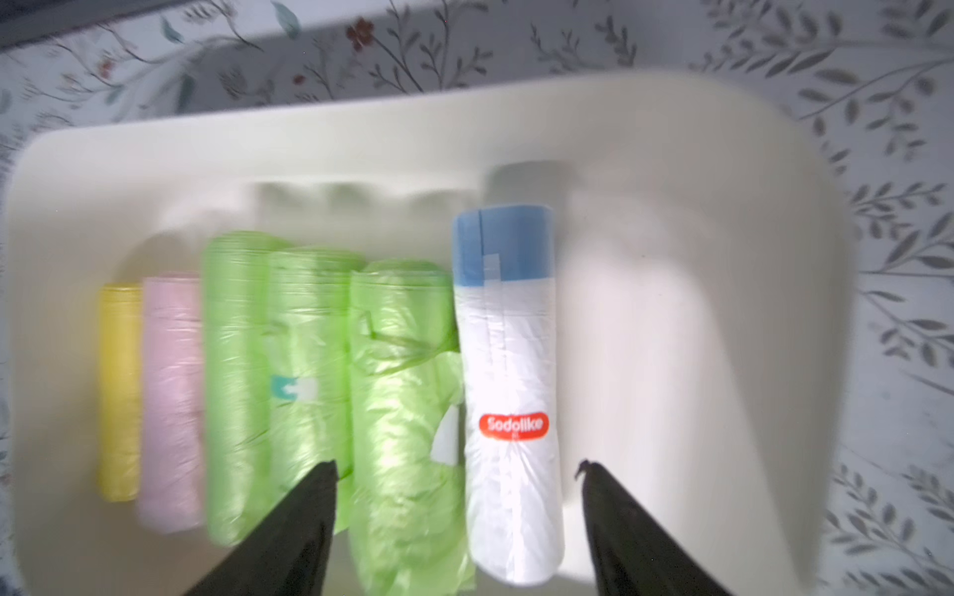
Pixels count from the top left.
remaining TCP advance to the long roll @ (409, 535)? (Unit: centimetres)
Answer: 2.4 centimetres forward.
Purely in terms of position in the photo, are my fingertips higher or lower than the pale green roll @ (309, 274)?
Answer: In the photo, the fingertips appear lower than the pale green roll @ (309, 274).
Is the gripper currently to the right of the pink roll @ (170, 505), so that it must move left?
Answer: yes
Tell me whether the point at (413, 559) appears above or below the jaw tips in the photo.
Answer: In the photo, the point at (413, 559) is below the jaw tips.
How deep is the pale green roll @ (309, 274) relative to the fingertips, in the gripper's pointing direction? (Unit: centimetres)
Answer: 8.1 centimetres ahead.
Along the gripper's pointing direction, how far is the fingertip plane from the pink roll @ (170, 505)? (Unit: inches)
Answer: Around 2.2 inches forward.
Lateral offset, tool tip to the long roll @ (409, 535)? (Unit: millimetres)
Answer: 24 millimetres to the left, more or less.
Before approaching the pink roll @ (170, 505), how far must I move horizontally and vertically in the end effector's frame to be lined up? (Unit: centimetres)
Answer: The gripper should go 16.9 centimetres to the left and 10.1 centimetres down.
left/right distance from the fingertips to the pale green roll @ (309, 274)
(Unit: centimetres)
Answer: Around 7.3 centimetres to the left.
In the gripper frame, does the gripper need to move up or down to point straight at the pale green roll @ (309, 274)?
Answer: Move the gripper up.
